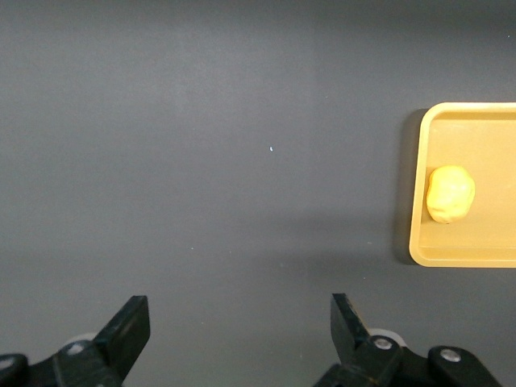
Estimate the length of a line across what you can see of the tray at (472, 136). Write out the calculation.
True size ≈ 26.1 cm
Edges: (462, 266), (464, 103)
Size in pixels = √((464 − 462)² + (266 − 103)²) = 163 px
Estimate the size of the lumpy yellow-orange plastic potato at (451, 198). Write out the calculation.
True size ≈ 8.7 cm
Edges: (451, 165), (451, 222)
Size in pixels = 222 − 165 = 57 px
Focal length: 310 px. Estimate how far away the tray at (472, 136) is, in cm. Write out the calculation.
Distance from the camera = focal length × true size / size in pixels = 310 × 26.1 / 163 = 49.6 cm
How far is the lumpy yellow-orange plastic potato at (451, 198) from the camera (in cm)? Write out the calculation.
Distance from the camera = focal length × true size / size in pixels = 310 × 8.7 / 57 = 47.3 cm
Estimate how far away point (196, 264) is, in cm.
55.7
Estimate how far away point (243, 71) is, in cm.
49.6
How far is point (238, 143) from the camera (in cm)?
51.7
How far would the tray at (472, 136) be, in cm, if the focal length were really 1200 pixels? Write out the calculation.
Distance from the camera = focal length × true size / size in pixels = 1200 × 26.1 / 163 = 192.1 cm
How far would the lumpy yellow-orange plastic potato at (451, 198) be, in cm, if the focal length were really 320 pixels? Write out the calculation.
Distance from the camera = focal length × true size / size in pixels = 320 × 8.7 / 57 = 48.8 cm
